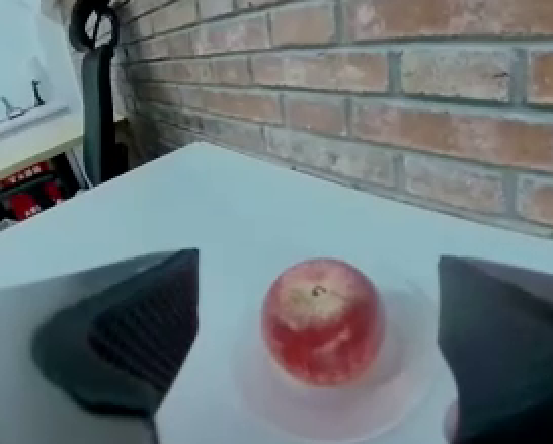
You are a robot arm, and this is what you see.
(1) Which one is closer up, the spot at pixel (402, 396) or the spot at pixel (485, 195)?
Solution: spot at pixel (402, 396)
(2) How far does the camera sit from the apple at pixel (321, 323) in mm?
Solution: 184
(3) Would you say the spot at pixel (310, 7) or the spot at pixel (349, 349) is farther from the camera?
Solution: spot at pixel (310, 7)
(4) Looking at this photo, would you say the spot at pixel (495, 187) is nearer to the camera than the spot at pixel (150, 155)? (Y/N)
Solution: Y.
